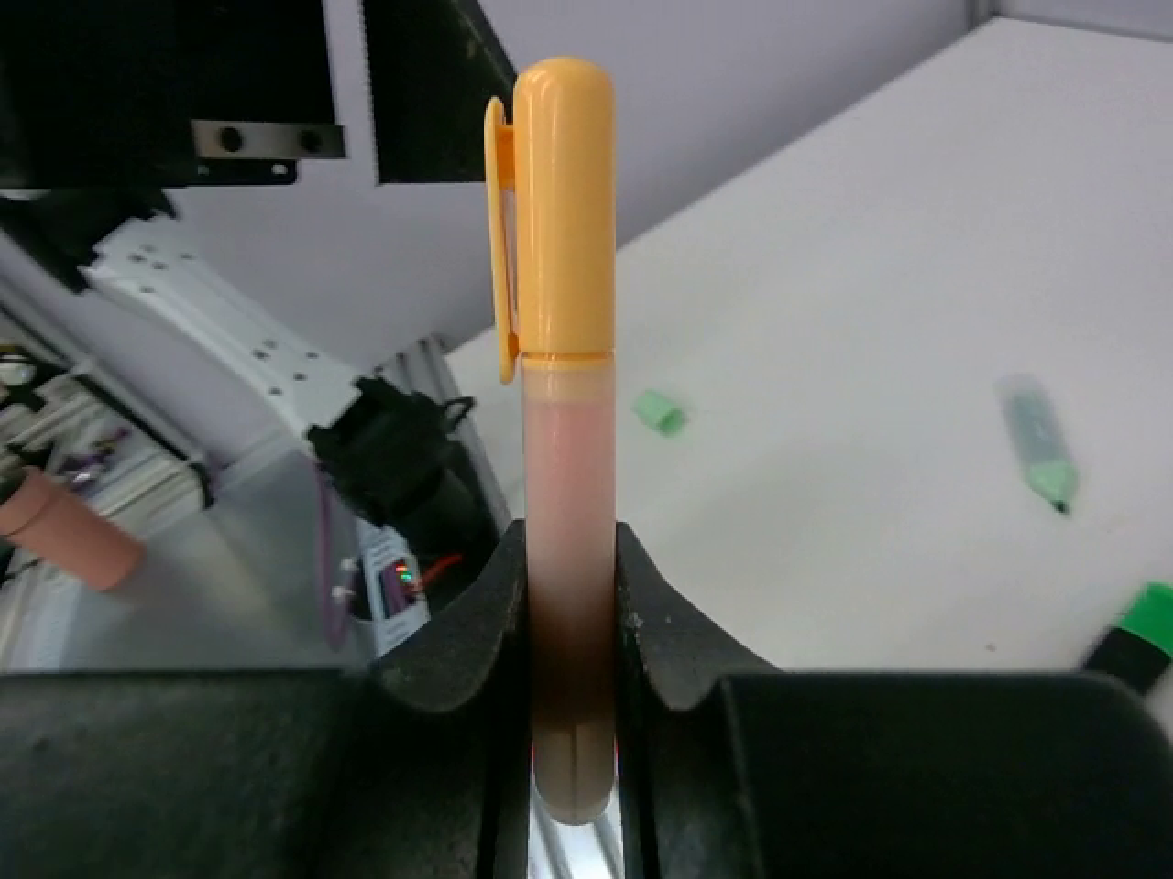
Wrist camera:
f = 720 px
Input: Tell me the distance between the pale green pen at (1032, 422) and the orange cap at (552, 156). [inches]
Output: ~17.1 in
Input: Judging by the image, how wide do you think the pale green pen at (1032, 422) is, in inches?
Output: About 1.1 in, judging by the image.
